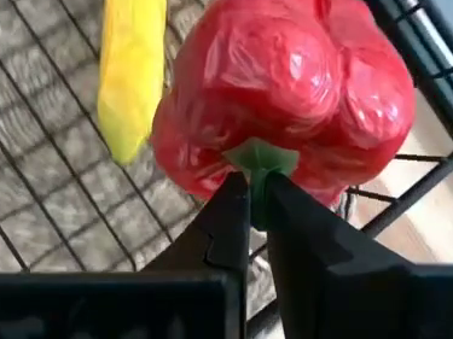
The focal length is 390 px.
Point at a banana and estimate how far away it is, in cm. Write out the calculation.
Pixel: (131, 25)
Endpoints: (103, 33), (165, 35)
Apparent span = sqrt((165 - 103)^2 + (35 - 33)^2) = 62 px
True span ≈ 3.3 cm
Distance = focal length * true span / apparent span = 390 * 3.3 / 62 = 20.8 cm
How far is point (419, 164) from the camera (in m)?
0.281
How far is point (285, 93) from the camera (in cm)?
9.0
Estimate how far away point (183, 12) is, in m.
0.257
